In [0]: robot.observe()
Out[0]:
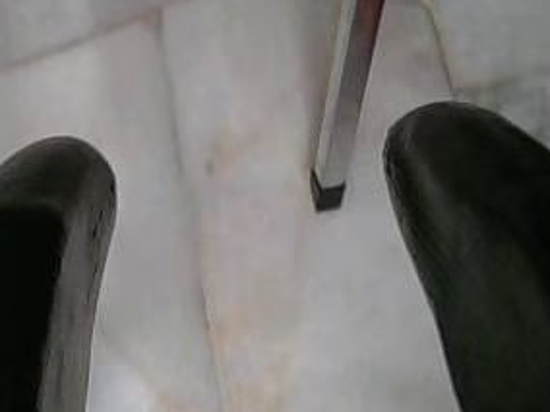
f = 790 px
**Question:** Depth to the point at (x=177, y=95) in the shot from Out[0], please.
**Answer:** 63.8 cm

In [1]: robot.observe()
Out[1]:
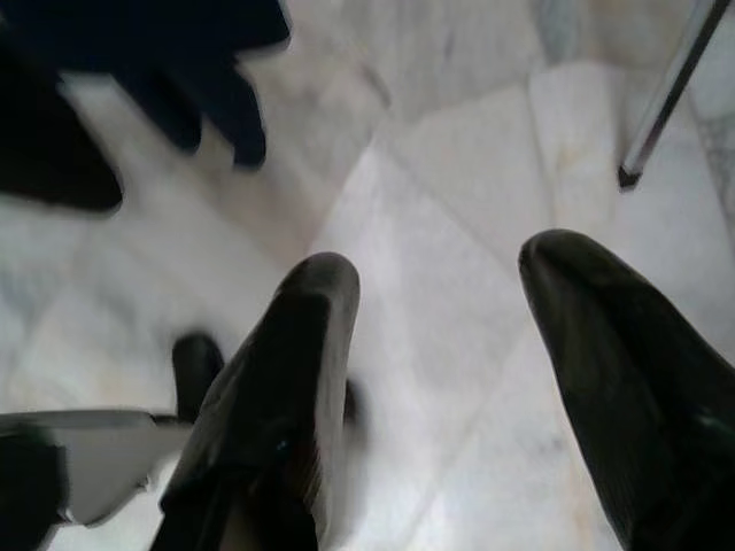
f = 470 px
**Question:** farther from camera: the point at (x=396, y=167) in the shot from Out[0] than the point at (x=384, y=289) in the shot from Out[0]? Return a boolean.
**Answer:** false

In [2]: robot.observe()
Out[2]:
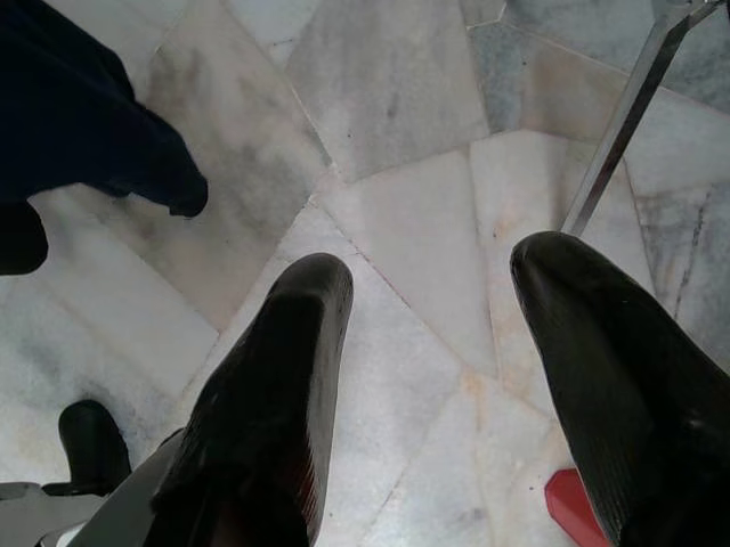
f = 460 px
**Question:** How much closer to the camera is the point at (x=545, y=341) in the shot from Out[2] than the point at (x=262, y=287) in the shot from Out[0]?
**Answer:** 56.0 cm

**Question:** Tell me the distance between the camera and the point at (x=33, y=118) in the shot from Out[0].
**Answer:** 61.6 cm

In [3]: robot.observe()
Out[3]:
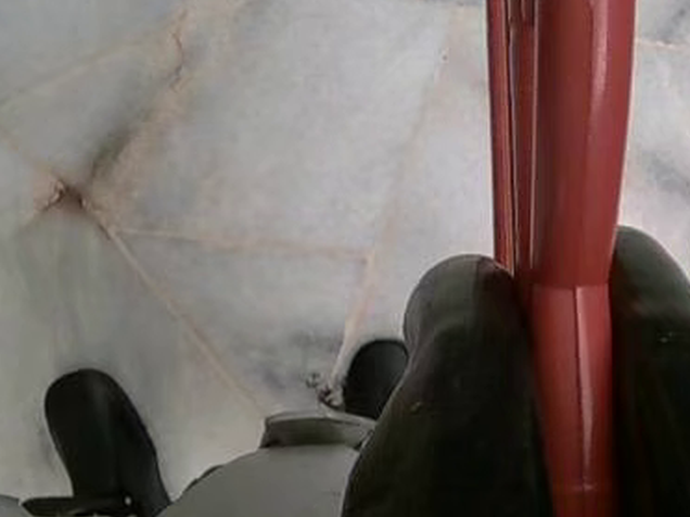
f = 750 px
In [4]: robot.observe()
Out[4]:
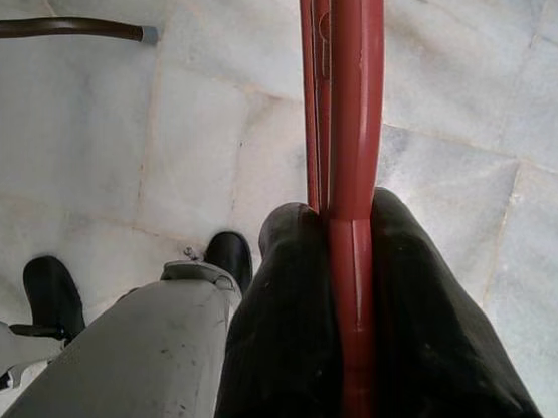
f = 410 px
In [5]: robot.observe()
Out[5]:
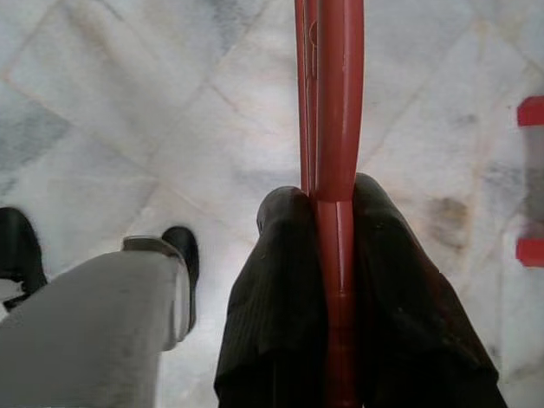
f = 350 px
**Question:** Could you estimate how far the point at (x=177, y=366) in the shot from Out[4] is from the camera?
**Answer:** 14.5 cm

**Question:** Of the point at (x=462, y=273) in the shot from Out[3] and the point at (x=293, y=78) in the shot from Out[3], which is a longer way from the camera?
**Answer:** the point at (x=293, y=78) in the shot from Out[3]

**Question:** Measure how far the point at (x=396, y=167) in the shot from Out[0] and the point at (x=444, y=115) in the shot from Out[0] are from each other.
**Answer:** 0.9 cm

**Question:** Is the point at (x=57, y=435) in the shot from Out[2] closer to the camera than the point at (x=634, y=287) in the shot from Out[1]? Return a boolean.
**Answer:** false

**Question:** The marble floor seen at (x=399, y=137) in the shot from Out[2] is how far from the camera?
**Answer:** 65.9 cm

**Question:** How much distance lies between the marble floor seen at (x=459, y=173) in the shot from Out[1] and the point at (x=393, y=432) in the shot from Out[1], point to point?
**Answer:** 37.1 cm

